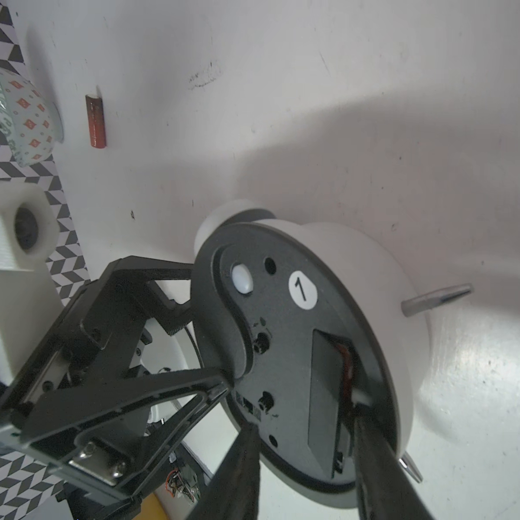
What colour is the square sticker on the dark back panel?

The sticker is white, but it's round rather than square.

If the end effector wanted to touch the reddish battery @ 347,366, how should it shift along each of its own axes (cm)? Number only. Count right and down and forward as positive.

1.9, -2.1, 0.8

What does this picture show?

A robot's black gripper is next to a white device with a dark back panel and metal legs, on a pale tabletop with a few other items at the left.

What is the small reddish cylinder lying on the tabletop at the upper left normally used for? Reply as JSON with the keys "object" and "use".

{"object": "battery", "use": "powering small electrical devices"}

